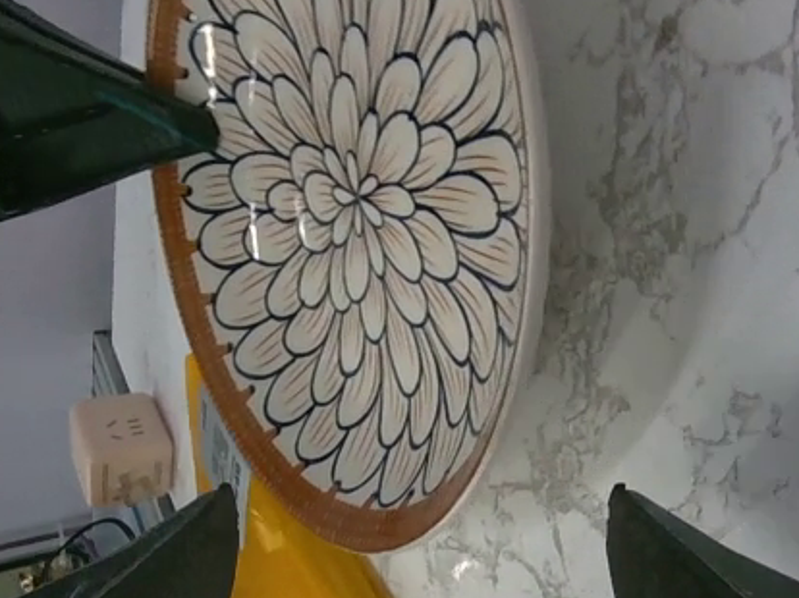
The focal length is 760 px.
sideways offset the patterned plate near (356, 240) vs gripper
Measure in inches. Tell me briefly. Roughly 0.9in left.
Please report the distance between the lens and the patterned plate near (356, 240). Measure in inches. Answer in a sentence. I'd estimate 9.6in.
